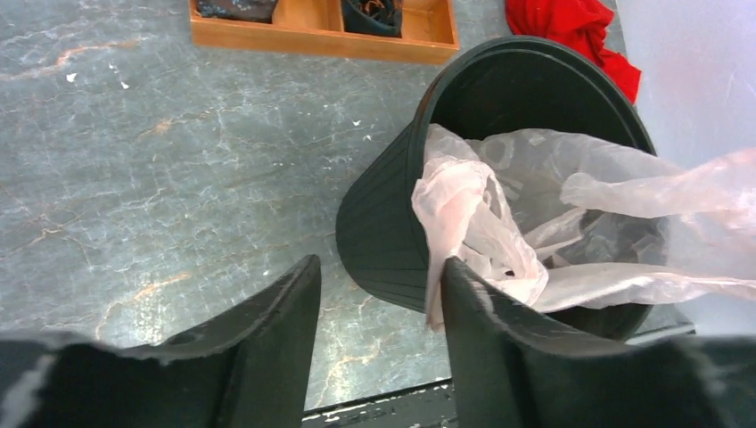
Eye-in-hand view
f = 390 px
Input: Camera distance of the trash bin at (521, 84)? (in mm)
Output: The distance from the camera to the trash bin at (521, 84) is 330 millimeters.
Input: Does reaching the trash bag at (602, 218) mean moving the hand left or right?
Output: For alignment with the trash bag at (602, 218), the direction of travel is right.
Input: Which direction and how far sideways to align the fingertips with the tray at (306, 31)? (in mm)
Output: Measured left/right from the fingertips, the tray sits 89 millimeters to the left.
